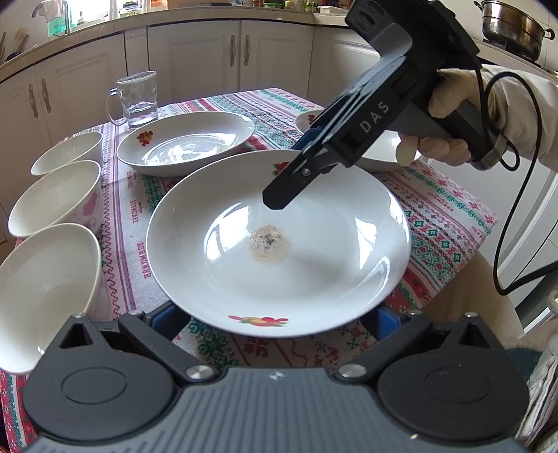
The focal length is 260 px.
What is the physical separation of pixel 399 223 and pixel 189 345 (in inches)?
6.09

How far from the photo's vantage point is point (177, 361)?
0.211ft

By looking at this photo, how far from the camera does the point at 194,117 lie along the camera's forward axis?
0.362 metres

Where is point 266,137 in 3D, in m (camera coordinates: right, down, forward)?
(-0.016, -0.144, 0.364)

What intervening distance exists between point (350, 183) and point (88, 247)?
0.204 meters

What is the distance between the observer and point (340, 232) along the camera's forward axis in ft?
0.627

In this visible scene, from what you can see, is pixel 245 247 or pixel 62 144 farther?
pixel 62 144

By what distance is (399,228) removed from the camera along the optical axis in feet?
0.507

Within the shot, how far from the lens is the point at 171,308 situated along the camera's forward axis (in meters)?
0.117

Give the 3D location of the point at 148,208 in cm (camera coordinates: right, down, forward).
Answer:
(-13.0, -2.7, 24.2)

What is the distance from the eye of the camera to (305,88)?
1166mm

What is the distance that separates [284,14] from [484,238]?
3.691 feet

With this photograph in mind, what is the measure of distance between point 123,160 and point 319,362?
277mm

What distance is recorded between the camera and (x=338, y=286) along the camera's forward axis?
0.522 ft

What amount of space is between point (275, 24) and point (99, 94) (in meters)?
0.782

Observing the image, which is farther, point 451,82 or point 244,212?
point 244,212

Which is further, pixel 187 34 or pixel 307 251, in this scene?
pixel 187 34

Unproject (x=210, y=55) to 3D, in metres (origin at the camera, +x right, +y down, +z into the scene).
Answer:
(-0.270, -0.728, 0.844)

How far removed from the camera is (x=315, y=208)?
0.694ft

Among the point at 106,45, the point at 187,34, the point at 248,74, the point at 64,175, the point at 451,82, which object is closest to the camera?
the point at 451,82

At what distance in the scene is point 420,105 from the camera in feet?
0.453

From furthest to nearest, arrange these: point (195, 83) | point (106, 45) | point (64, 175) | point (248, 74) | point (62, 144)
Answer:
point (248, 74)
point (195, 83)
point (106, 45)
point (62, 144)
point (64, 175)

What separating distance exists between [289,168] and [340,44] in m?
1.092
